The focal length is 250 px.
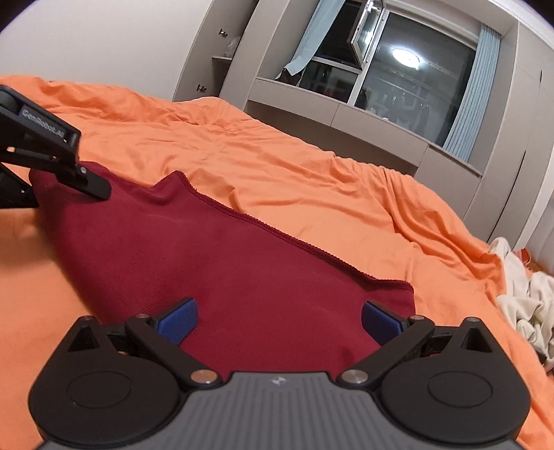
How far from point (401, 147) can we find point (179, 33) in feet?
6.163

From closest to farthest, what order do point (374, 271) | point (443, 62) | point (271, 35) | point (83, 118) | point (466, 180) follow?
point (374, 271) < point (83, 118) < point (466, 180) < point (271, 35) < point (443, 62)

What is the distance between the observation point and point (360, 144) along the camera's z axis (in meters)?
1.721

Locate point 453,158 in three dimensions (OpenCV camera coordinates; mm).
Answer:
(1200, -569, 1411)

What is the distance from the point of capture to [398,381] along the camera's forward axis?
0.049 m

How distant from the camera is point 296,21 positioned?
166.4 cm

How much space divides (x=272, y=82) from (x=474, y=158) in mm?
1725

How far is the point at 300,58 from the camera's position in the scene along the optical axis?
6.032ft

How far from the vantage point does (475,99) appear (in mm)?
1505

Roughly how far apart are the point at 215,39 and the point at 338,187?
1.973 m

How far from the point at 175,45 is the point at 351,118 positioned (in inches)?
58.13

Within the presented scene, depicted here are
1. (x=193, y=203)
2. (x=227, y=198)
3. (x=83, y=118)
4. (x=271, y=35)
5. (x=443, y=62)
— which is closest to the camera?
(x=193, y=203)

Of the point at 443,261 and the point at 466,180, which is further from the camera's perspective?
the point at 466,180

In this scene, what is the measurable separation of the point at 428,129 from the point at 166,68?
247.3 cm

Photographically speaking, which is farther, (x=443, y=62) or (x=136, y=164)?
(x=443, y=62)

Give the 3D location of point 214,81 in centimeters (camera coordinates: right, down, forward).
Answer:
(-61.0, -148.1, 201.7)

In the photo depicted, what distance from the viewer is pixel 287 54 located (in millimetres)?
1869

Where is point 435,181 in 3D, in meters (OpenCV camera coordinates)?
(1.075, -0.404, 1.505)

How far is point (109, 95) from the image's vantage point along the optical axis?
66.3cm

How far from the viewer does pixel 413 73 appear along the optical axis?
6.489 feet

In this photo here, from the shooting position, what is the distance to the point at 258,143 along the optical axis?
102.3 centimetres

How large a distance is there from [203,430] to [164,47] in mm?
2174

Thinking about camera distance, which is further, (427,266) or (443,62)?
(443,62)
